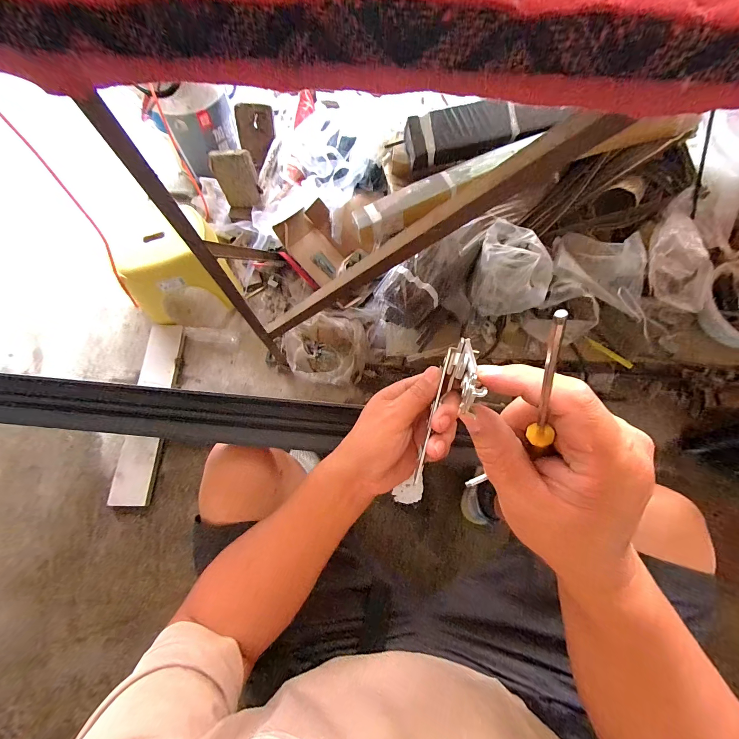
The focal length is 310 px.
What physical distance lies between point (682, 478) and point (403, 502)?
88.8 cm

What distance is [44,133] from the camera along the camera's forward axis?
1.875ft

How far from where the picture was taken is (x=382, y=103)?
110.1cm

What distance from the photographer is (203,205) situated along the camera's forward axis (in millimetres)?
1097

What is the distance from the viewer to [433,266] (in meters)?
0.705

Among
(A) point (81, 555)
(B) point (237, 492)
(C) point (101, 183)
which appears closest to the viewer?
(B) point (237, 492)

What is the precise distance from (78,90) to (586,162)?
3.575 feet

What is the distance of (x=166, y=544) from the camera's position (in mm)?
847

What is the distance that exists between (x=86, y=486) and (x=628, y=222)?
1.673 meters

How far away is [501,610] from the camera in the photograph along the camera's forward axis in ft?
1.404

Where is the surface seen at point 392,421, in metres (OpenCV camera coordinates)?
(0.021, 0.048, 0.285)

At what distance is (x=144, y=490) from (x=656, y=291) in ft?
4.782

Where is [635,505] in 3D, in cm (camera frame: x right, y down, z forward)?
(13.9, 7.1, 16.2)

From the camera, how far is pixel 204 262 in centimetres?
51.5

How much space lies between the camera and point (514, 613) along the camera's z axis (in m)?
0.417

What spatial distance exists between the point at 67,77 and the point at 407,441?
0.446 meters

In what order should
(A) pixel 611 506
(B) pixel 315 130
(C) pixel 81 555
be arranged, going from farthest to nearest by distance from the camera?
(B) pixel 315 130
(C) pixel 81 555
(A) pixel 611 506

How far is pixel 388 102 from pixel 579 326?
101.1 cm

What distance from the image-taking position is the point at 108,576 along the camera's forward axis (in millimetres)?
831

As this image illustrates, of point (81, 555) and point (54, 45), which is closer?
point (54, 45)

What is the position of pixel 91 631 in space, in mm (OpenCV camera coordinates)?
(-708, 667, 788)

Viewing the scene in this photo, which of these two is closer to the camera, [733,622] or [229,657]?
[229,657]

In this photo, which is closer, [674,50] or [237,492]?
[674,50]
